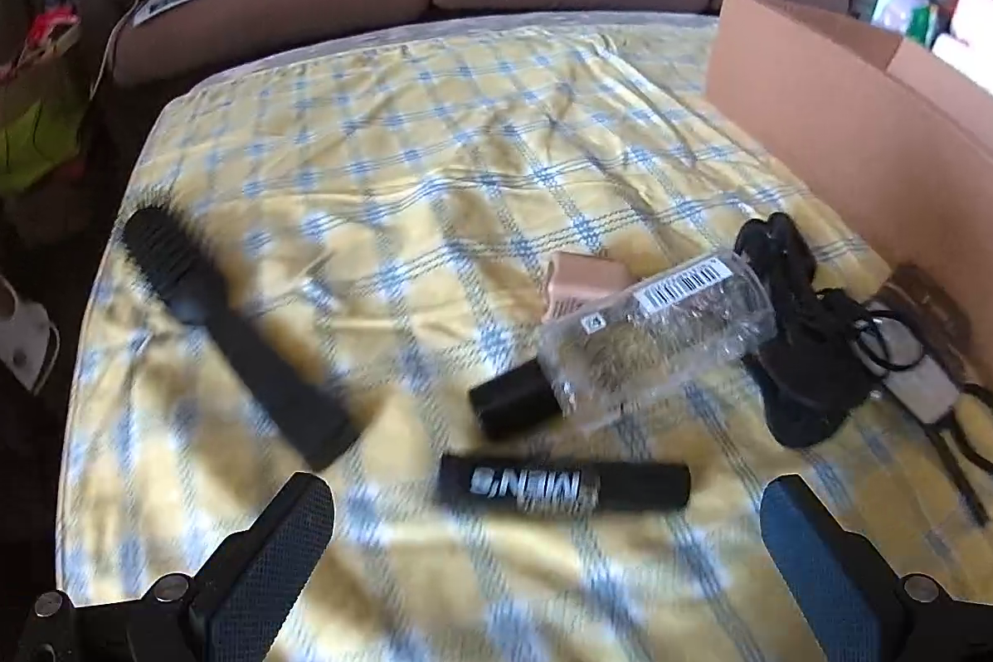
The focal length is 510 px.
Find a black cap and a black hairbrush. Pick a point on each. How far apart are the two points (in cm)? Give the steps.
Black cap: at (516, 400), depth ~ 14.9 cm
Black hairbrush: at (235, 331), depth ~ 16.7 cm
Difference in the image plane ~ 10.9 cm
Depth difference = 16.7 - 14.9 = 1.8 cm
Total distance = sqrt(difference in the image plane**2 + depth difference**2) = sqrt(10.9**2 + 1.8**2) = 11.0 cm
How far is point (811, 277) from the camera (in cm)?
19.9
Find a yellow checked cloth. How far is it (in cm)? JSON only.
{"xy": [401, 198], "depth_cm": 22.6}
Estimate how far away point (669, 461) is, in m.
0.156
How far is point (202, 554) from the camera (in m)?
0.118
